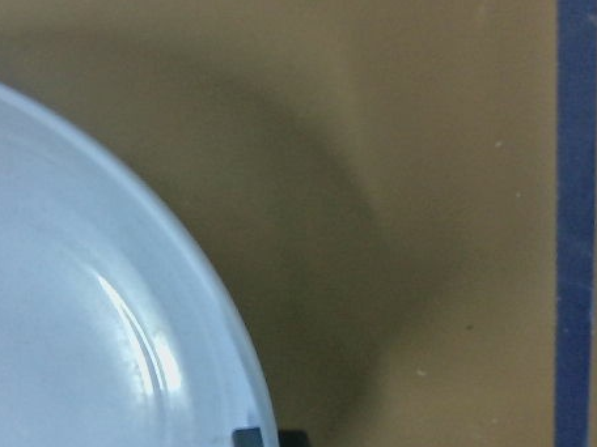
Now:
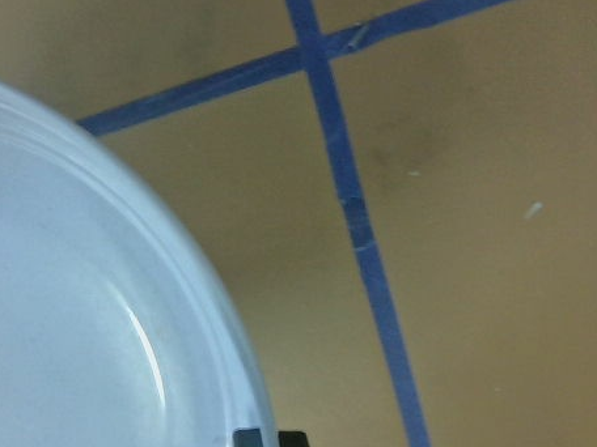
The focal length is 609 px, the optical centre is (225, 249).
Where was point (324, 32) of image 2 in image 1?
out of view
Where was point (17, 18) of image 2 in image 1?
out of view
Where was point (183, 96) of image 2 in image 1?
out of view
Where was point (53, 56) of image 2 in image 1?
out of view
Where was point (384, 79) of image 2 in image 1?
out of view
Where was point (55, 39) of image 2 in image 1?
out of view
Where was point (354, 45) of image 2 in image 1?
out of view
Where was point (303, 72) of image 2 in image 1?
out of view
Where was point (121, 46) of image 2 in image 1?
out of view
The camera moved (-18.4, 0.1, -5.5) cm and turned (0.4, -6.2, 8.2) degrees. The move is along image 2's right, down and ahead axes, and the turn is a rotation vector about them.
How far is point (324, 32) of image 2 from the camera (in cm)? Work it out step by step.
In image 1: out of view, so can't triangulate
Depth ≈ 24.3 cm
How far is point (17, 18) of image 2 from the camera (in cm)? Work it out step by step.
In image 1: out of view, so can't triangulate
Depth ≈ 26.4 cm
